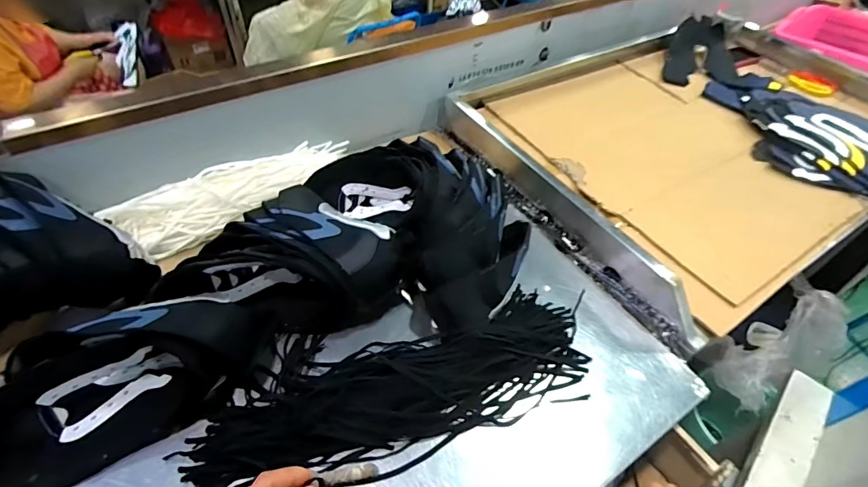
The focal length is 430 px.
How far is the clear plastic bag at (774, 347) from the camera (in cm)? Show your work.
Edge pixels: (725, 391), (843, 302)
True span ≈ 38.1 cm
Apparent span = √((843 - 725)² + (391 - 302)²) = 148 px
Distance = focal length × true span / apparent span = 430 × 38.1 / 148 = 110.7 cm
